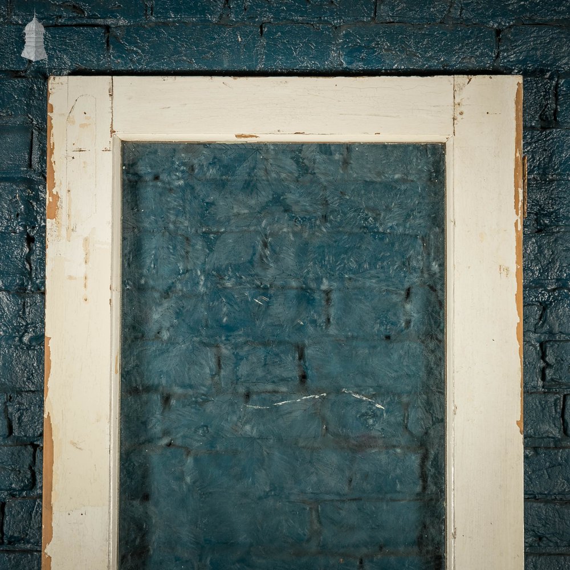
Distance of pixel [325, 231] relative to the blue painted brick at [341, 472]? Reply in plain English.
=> A straight line from the blue painted brick at [341, 472] to pixel [325, 231] would be 339 millimetres long.
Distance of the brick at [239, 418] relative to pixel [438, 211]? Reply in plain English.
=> A straight line from pixel [438, 211] to the brick at [239, 418] would be 401 millimetres long.
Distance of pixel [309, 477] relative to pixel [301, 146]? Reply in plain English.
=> A straight line from pixel [301, 146] to pixel [309, 477] would be 464 millimetres long.
